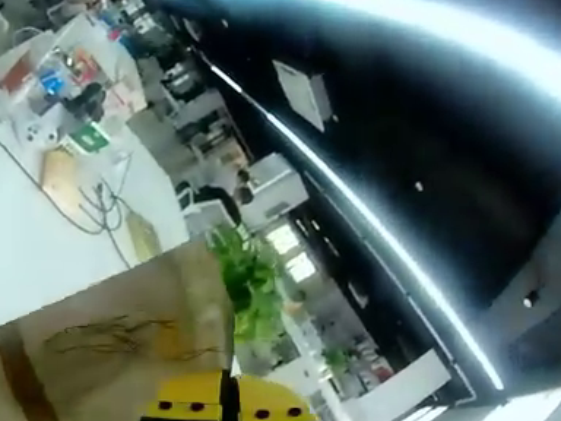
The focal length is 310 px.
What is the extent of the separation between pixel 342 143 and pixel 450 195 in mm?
1860

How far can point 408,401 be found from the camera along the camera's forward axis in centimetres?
414.7

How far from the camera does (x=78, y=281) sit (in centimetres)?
48.9

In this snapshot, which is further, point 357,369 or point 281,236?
point 281,236

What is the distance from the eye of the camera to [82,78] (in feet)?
3.073

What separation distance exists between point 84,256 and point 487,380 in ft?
17.238

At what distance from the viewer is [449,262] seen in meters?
3.368

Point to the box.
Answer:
(75, 369)

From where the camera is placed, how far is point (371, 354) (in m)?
5.457

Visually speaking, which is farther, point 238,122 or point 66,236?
point 238,122

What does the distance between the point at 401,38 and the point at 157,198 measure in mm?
2337

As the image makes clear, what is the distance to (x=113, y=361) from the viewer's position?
107mm

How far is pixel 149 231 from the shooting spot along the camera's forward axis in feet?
3.031

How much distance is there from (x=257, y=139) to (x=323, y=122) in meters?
2.573

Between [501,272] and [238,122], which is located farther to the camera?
[238,122]

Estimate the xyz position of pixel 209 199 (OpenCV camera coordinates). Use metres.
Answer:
(-0.699, -0.111, 3.027)

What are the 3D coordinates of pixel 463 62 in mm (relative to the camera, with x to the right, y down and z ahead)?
(1397, -1098, 1829)

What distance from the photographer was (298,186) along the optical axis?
585.3 cm
